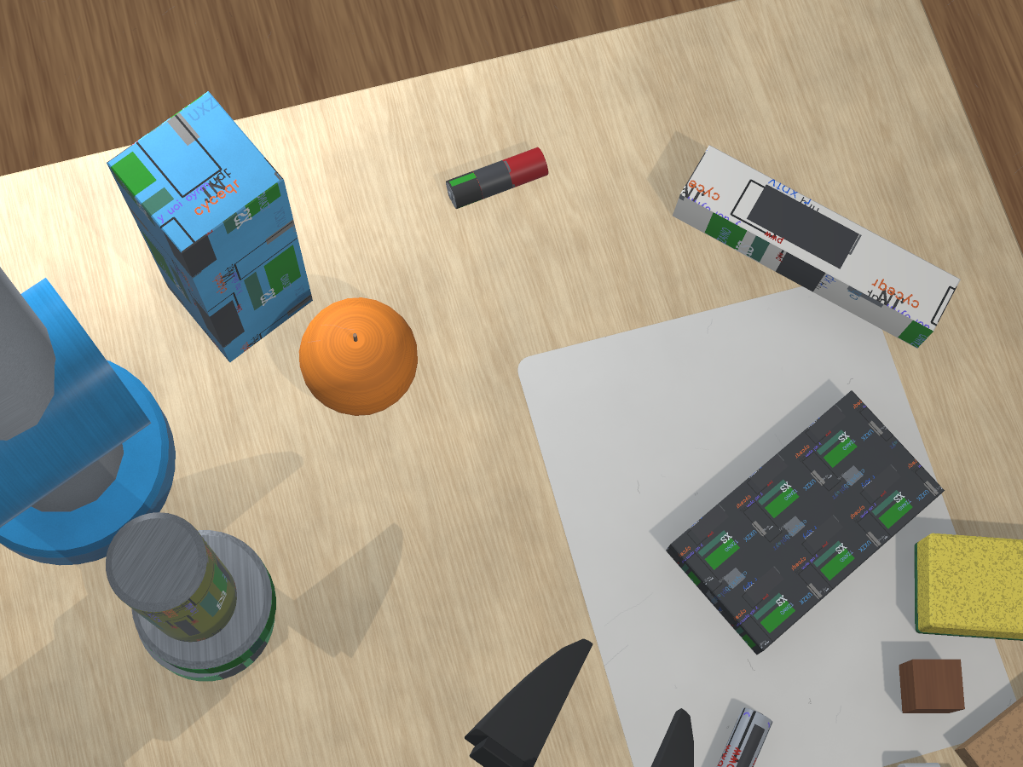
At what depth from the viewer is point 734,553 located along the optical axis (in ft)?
3.342

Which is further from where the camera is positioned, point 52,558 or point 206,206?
point 52,558

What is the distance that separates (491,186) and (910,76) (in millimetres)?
324

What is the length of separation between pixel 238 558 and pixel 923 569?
17.36 inches

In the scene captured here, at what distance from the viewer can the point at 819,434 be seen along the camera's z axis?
1044 millimetres

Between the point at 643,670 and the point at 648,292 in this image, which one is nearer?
the point at 643,670

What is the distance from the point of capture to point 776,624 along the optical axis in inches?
39.64

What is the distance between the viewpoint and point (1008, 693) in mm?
1025

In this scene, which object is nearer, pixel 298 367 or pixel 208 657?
pixel 208 657

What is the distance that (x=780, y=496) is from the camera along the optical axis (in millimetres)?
1031

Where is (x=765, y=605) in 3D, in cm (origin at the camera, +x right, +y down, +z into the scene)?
(16.4, 14.3, 101.0)

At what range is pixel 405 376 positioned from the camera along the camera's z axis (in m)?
1.017

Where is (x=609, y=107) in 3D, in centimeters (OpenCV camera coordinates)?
(7.1, -19.9, 113.4)

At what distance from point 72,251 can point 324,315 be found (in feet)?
0.659

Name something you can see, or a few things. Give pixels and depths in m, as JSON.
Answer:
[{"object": "block", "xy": [931, 686], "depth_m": 0.993}, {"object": "box", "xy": [804, 521], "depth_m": 1.027}]

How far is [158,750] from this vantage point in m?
0.994

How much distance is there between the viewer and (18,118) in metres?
1.863

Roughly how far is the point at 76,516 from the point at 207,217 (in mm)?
240
